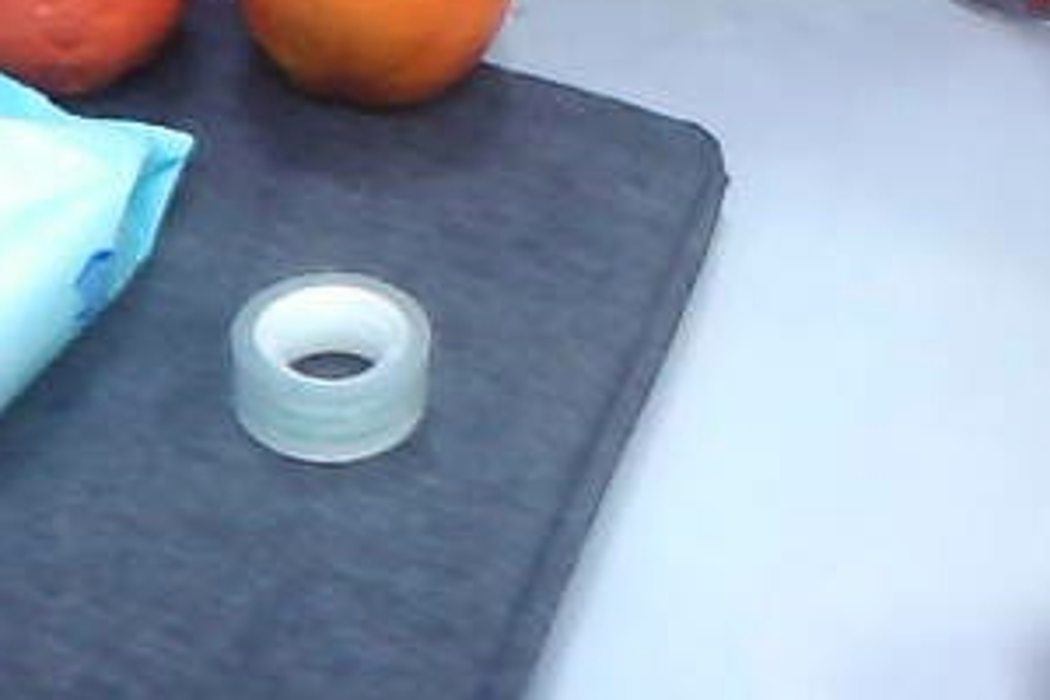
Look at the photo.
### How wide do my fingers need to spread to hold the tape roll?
Roughly 4.4 cm.

